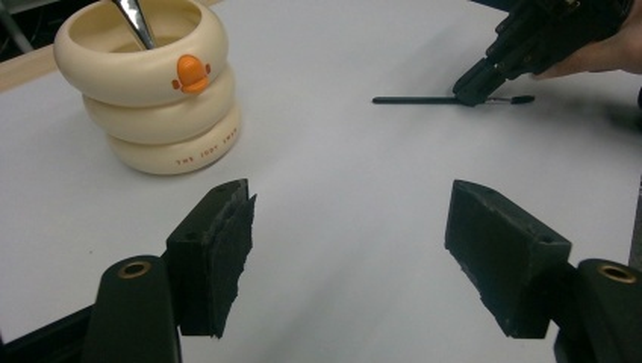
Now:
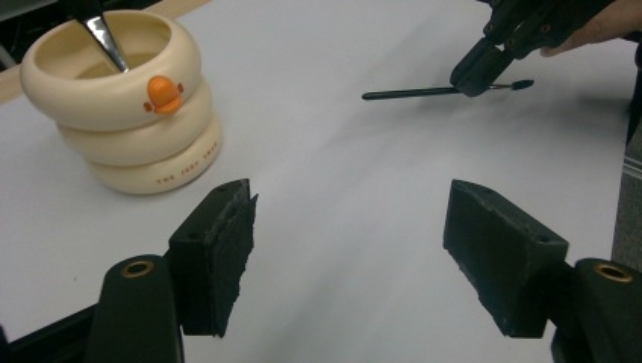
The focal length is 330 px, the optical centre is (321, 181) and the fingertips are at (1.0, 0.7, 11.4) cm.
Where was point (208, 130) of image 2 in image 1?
[229, 116]
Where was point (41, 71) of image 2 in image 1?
[75, 43]
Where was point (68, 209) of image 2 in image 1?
[87, 185]
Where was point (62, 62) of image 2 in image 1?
[93, 40]
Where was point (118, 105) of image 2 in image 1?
[147, 80]
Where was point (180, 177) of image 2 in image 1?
[199, 160]
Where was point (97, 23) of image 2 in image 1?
[130, 3]
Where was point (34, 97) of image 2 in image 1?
[65, 68]
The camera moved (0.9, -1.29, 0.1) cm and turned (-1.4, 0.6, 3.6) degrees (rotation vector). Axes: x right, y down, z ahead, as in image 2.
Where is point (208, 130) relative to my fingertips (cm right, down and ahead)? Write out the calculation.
Same point in image 1: (229, 116)
Lens distortion: small
Corrected for the turn = (229, 116) rotated by (1.4, -0.6, -3.6) degrees = (221, 113)
Disparity in y = 113 − 130 = -17 px
Pixels from centre = 113 − 181 = -68 px
Depth = (focal length × move down − pixels from centre × move ahead) / disparity = (330 × (-1.29) − (-68) × 0.1) / (-17) = (-425.7 − (-6.8)) / (-17) = -418.9 / (-17) = 24.6 cm
Right of the camera = (x − centre x) × depth / focal length = (208 − 321) × 24.6 / 330 = -8.4 cm
Down from the camera = (y − centre y) × depth / focal length = (130 − 181) × 24.6 / 330 = -3.8 cm
Offset = (right, down, depth) − fingertips = (-8.4, -3.8, 24.6) − (1.0, 0.7, 11.4) = (-9.4, -4.5, 13.2) cm
Would closing now pinch that exact spot? no
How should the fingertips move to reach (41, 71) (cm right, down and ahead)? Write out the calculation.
Same point in image 1: (75, 43)
Lens distortion: small
Corrected for the turn = (75, 43) rotated by (1.4, -0.6, -3.6) degrees = (58, 48)
Disparity in y = 48 − 71 = -23 px
Pixels from centre = 48 − 181 = -133 px
Depth = (focal length × move down − pixels from centre × move ahead) / disparity = (330 × (-1.29) − (-133) × 0.1) / (-23) = (-425.7 − (-13.3)) / (-23) = -412.4 / (-23) = 17.9 cm
Right of the camera ≈ -15.3 cm
Down from the camera ≈ -6.1 cm
Offset = (right, down, depth) − fingertips = (-15.3, -6.1, 17.9) − (1.0, 0.7, 11.4) = (-16.3, -6.8, 6.5) cm
Would closing now pinch that exact spot? no
